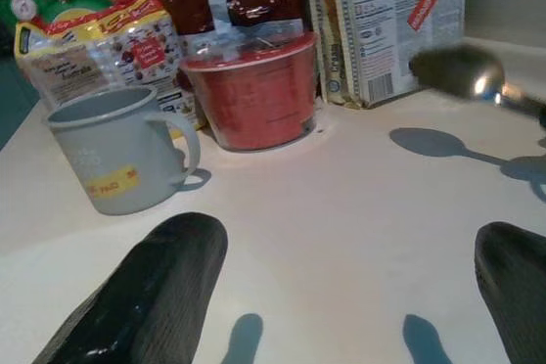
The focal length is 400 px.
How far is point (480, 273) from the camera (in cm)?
9.8
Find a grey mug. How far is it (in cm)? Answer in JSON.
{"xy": [112, 133], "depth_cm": 27.6}
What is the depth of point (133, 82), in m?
0.39
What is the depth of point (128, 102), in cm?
33.0
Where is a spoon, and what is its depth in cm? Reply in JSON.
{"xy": [466, 71], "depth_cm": 24.7}
